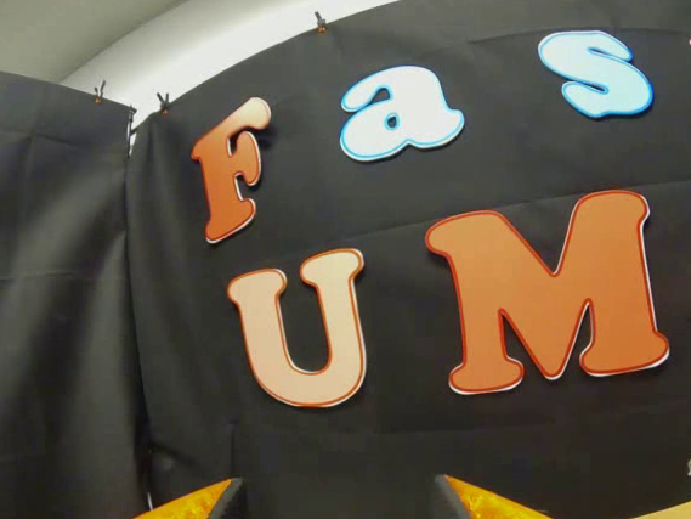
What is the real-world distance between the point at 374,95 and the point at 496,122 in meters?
0.280

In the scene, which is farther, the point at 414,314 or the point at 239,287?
the point at 239,287

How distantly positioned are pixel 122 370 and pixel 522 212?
3.295ft

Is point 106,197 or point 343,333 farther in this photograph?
point 106,197

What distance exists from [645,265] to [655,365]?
0.599 ft

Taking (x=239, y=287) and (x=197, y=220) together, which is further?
(x=197, y=220)

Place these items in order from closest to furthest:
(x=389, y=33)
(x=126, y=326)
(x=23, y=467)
(x=23, y=467)
(x=389, y=33)
(x=126, y=326)

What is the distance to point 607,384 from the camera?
492mm

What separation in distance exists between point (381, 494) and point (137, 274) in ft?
2.900

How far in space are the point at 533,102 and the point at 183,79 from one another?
117.7 cm

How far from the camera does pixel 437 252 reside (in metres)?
0.627

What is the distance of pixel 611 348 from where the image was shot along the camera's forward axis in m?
0.493

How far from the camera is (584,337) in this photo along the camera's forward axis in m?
0.516

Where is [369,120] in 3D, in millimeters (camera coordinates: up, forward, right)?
(331, 768, 51)

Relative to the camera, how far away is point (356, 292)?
0.686 meters

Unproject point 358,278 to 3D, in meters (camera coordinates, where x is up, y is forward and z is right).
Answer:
(-0.039, 0.688, 0.024)

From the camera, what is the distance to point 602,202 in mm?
527

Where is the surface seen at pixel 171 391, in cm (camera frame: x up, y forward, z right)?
(-36.7, 85.8, -44.2)

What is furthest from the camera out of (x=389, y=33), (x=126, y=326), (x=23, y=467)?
(x=126, y=326)

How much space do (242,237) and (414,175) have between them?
0.420 m

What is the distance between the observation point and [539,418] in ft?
1.729

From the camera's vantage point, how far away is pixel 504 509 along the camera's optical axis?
10.1cm

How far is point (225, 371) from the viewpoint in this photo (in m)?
0.833
